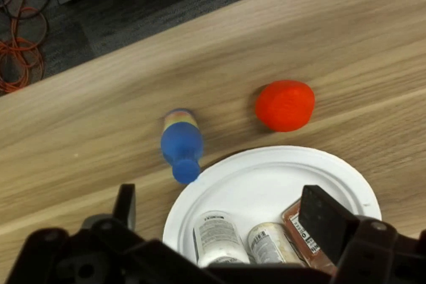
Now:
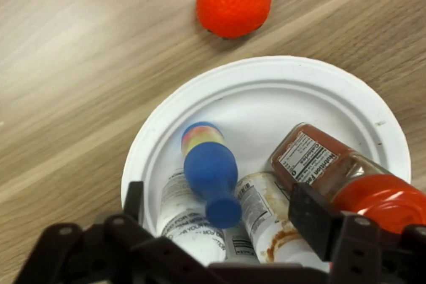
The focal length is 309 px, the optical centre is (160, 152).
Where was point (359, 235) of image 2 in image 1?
on the gripper
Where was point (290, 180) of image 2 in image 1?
[299, 237]
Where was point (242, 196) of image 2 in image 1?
[259, 241]
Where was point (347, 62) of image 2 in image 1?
[351, 155]
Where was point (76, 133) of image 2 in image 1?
[135, 172]
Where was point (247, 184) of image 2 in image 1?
[262, 232]
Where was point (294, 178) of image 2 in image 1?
[303, 238]
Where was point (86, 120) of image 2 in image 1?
[146, 163]
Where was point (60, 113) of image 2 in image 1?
[127, 155]
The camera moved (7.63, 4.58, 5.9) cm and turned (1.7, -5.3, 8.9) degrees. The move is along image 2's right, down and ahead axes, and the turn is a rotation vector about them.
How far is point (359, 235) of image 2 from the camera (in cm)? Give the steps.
Match in image 1: it moves with the camera, so can't triangulate
Depth ~ 10.8 cm
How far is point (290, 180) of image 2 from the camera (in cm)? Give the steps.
Match in image 1: (299, 237)
Lens distortion: small
Corrected for the turn = (299, 237) rotated by (-1.7, 5.3, -8.9) degrees = (349, 225)
Parallax in x = 349 - 290 = 59 px
Pixels from centre = 349 - 160 = 189 px
Depth = (focal length * move right - pixels from centre * move ahead) / parallax = (309 * 7.63 - 189 * 5.9) / 59 = (2357.67 - 1115.1) / 59 = 1242.57 / 59 = 21.1 cm
